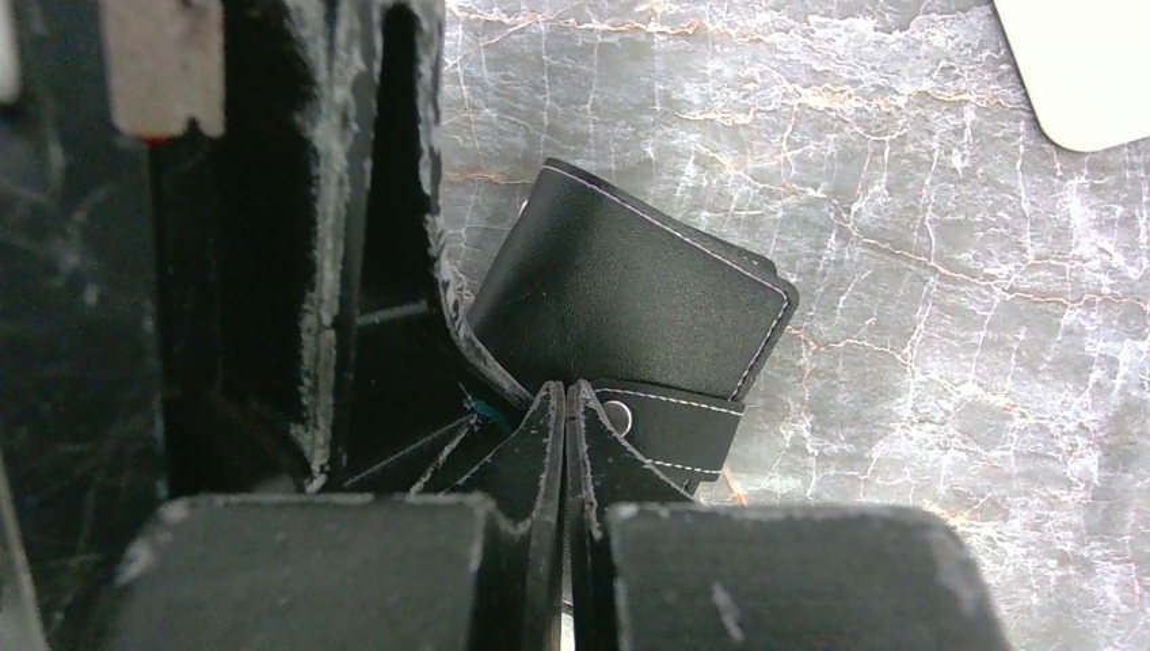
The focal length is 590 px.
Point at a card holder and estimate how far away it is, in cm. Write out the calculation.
Pixel: (625, 290)
Edges: (493, 261), (751, 385)
Size in the image = √((751 - 493)² + (385 - 261)²) = 286 px
Actual size ≈ 7.8 cm
Depth = focal length × actual size / size in the image = 590 × 7.8 / 286 = 16.1 cm
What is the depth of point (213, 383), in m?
0.062
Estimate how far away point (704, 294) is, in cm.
15.5
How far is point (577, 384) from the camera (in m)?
0.141
